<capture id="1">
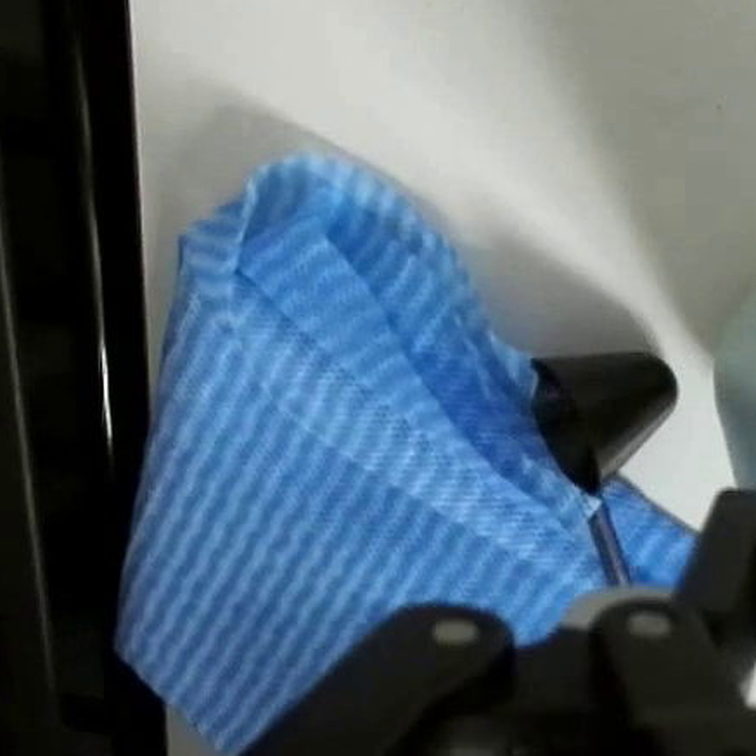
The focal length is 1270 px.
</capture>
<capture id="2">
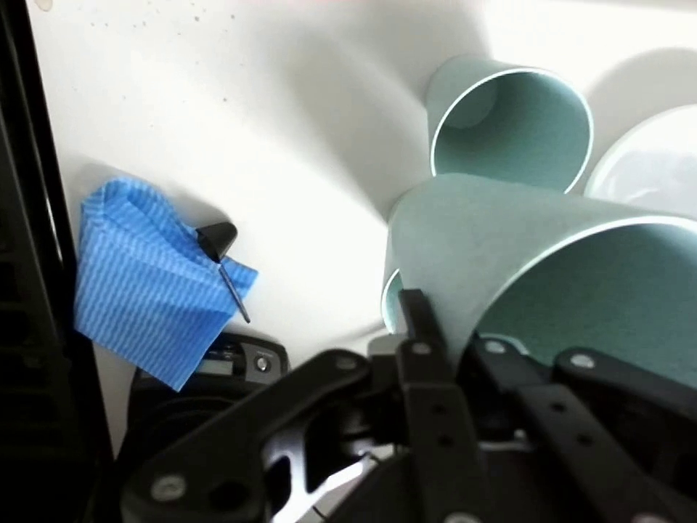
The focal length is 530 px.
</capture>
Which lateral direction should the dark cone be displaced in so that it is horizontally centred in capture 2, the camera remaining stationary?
Right

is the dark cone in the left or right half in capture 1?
Right

